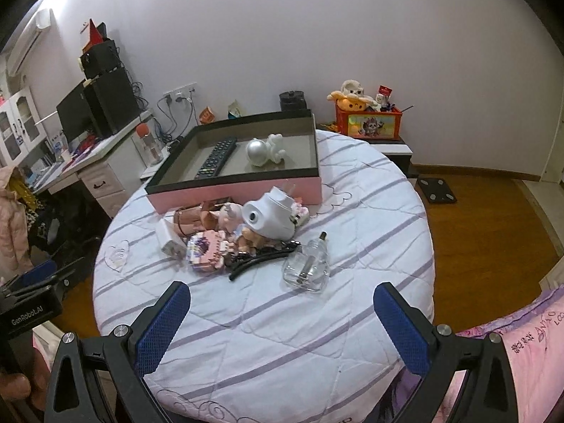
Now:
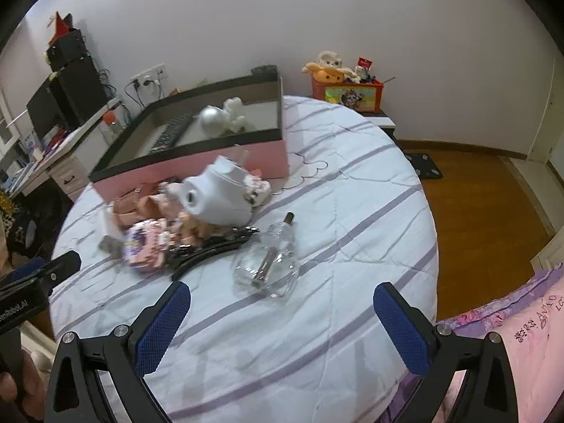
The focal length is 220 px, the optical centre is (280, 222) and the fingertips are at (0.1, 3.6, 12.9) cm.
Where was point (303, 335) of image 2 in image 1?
[331, 318]
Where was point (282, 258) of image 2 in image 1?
[318, 264]
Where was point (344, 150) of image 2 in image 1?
[365, 184]
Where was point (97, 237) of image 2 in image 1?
[155, 241]
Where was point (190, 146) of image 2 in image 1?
[246, 175]
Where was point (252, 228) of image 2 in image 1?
[296, 242]
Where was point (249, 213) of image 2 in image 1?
[293, 230]
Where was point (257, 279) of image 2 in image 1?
[300, 278]
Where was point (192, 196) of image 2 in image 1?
[254, 216]
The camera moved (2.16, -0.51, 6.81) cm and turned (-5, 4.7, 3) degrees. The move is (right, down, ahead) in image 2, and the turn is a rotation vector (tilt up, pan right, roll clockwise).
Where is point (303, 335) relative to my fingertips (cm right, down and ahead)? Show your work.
Match in image 1: (331, 318)
Lens distortion: large, but it mostly cancels out here
With the camera's turn undone = (331, 318) rotated by (5, -4.7, -3) degrees = (315, 292)
Parallax in y = 292 - 335 = -43 px
Pixels from centre = 292 - 222 = 70 px
Depth = (focal length * move down - pixels from centre * move ahead) / parallax = (220 * (-0.51) - 70 * 6.81) / (-43) = (-112.2 - 476.7) / (-43) = -588.9 / (-43) = 13.7 cm
Right of the camera ≈ 1.6 cm
Down from the camera ≈ 7.8 cm
Offset = (right, down, depth) - fingertips = (1.6, 7.8, 13.7) - (0.1, 3.6, 12.9) = (1.5, 4.2, 0.8) cm
If I closed now, would that point be between the fingertips? no
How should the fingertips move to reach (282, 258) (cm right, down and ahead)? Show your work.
Match in image 1: (318, 264)
Lens distortion: small
With the camera's turn undone = (318, 264) rotated by (5, -4.7, -3) degrees = (301, 243)
Parallax in x = 301 - 282 = 19 px
Pixels from centre = 301 - 280 = 21 px
Depth = (focal length * move right - pixels from centre * move ahead) / parallax = (220 * 2.16 - 21 * 6.81) / 19 = (475.2 - 143.01) / 19 = 332.19 / 19 = 17.5 cm
Right of the camera = (x - centre x) * depth / focal length = (282 - 280) * 17.5 / 220 = 0.2 cm
Down from the camera = (y - centre y) * depth / focal length = (258 - 222) * 17.5 / 220 = 2.9 cm
Offset = (right, down, depth) - fingertips = (0.2, 2.9, 17.5) - (0.1, 3.6, 12.9) = (0.1, -0.7, 4.6) cm
If I closed now, would that point be between the fingertips? no
